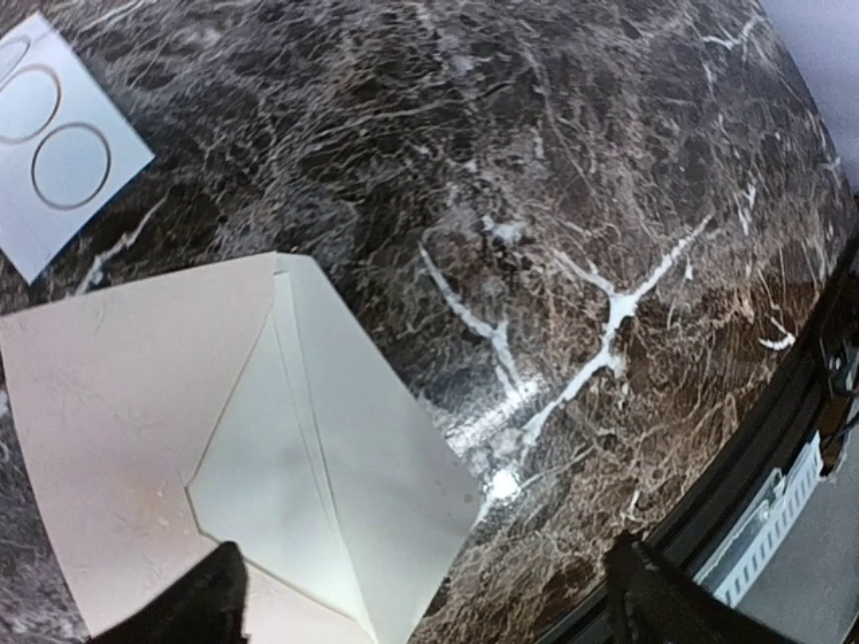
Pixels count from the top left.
(1) Should the gripper translate right or left in the image frame to decrease separation from the envelope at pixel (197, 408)?
Solution: left
(2) Hey, can you tell whether the gripper is left or right of the small white card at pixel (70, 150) in this picture?
Solution: right
(3) Up or down: which image direction moves the gripper away from the small white card?
Solution: down
